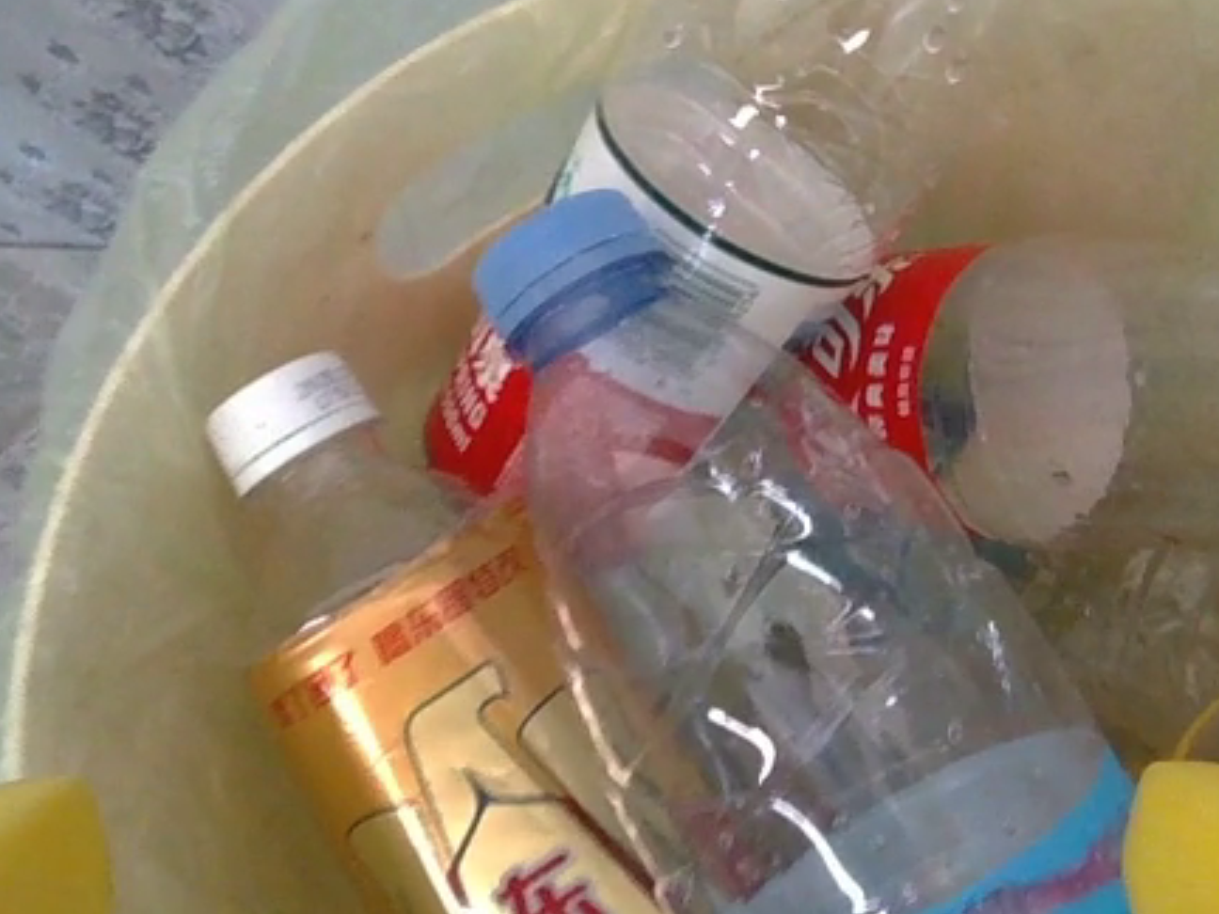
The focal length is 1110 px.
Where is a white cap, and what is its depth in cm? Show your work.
Pixel: (303, 404)
Endpoints: (218, 454), (354, 378)
Size in pixels = sqrt((354 - 218)**2 + (454 - 378)**2) = 156 px
Real size ~ 2.9 cm
Depth = focal length * real size / size in pixels = 1110 * 2.9 / 156 = 20.6 cm
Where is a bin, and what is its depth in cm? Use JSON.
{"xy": [1175, 102], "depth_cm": 22.0}
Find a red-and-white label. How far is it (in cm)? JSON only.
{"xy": [867, 351], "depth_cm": 21.3}
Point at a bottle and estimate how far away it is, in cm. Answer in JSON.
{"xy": [873, 794], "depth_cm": 14.4}
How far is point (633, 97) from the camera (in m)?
0.208
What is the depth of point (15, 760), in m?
0.161
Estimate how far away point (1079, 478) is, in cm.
22.5
